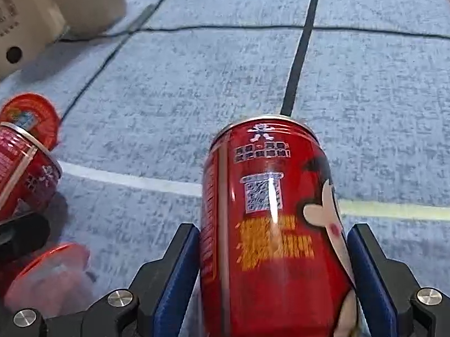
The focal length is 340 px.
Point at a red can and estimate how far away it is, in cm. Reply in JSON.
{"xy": [278, 293], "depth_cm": 8.2}
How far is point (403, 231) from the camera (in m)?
0.14
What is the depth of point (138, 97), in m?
0.22
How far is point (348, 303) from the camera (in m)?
0.09
